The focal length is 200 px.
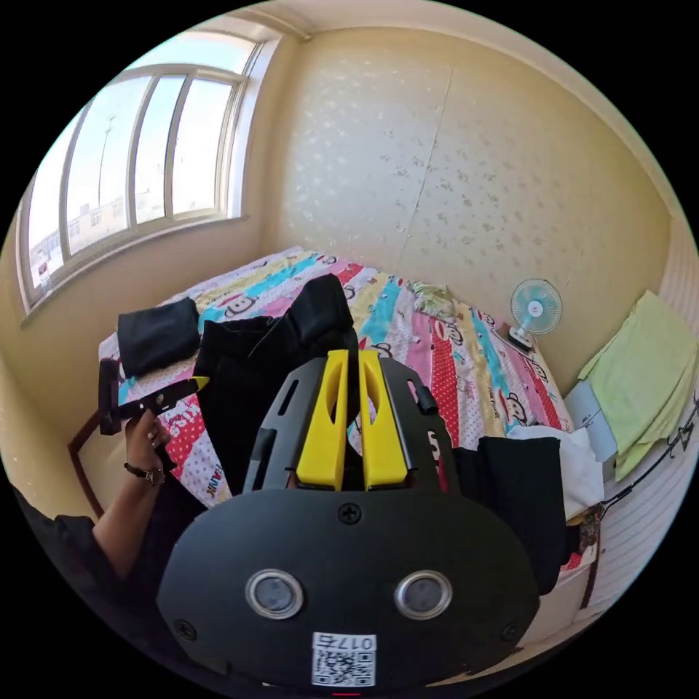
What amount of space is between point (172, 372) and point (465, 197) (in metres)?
1.84

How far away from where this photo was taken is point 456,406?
67.6cm

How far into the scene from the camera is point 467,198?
0.99 m

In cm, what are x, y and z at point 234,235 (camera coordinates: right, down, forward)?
(-97.6, -101.5, 138.4)

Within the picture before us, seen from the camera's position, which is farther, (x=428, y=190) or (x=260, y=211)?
(x=260, y=211)

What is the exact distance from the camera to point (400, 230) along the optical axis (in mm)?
1305

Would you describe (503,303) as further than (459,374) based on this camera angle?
Yes

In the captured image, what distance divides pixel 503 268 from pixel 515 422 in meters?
1.11

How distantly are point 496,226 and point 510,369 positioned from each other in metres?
0.97

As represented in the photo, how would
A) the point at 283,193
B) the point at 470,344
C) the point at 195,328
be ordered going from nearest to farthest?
the point at 195,328 < the point at 470,344 < the point at 283,193

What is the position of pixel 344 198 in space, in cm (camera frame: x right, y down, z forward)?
(-3.8, -121.0, 129.5)

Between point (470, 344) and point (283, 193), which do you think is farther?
point (283, 193)

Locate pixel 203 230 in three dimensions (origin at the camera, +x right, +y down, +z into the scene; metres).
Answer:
(-1.096, -0.940, 1.122)

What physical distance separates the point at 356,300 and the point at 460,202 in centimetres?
102.3

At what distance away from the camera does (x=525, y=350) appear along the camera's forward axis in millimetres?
1093

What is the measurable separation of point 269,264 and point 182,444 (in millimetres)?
1248

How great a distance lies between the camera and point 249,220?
143.8 centimetres

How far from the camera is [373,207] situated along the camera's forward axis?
4.160ft

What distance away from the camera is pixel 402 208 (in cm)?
120.6

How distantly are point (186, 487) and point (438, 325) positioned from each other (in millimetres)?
1282

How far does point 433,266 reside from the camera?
136.3 centimetres

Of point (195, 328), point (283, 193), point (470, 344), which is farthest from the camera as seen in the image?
point (283, 193)

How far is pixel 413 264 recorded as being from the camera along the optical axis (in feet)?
4.64
